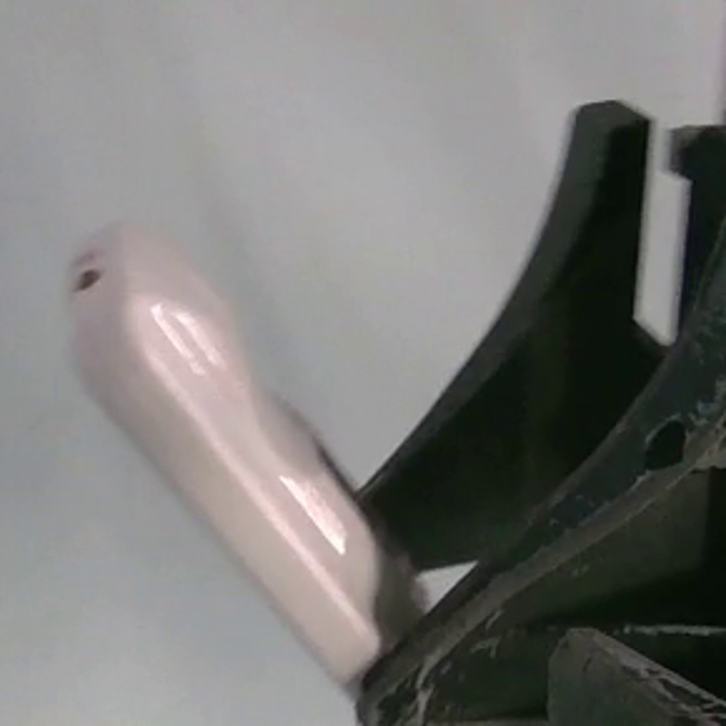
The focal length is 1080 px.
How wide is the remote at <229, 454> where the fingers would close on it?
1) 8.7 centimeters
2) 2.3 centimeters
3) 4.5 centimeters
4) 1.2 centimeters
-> 2)
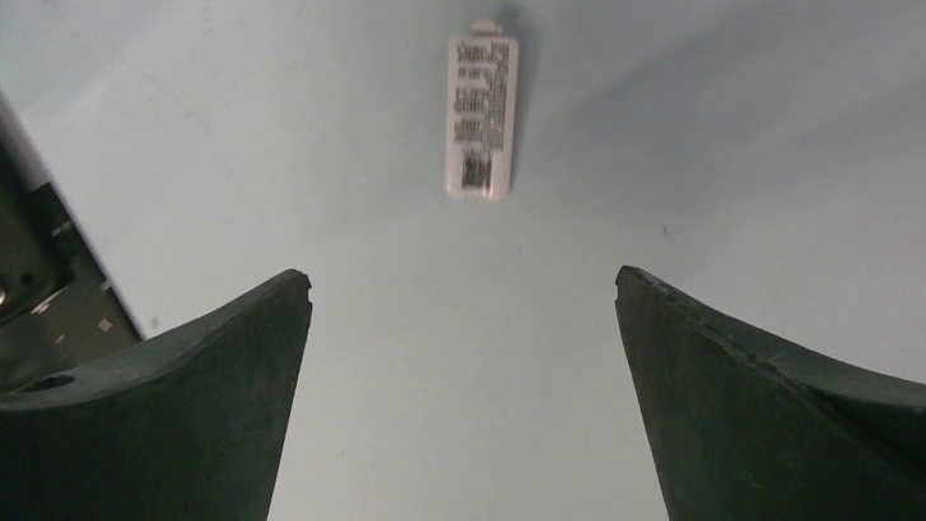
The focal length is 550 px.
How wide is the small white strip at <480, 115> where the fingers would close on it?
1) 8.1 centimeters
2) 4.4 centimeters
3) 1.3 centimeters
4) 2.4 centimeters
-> 4)
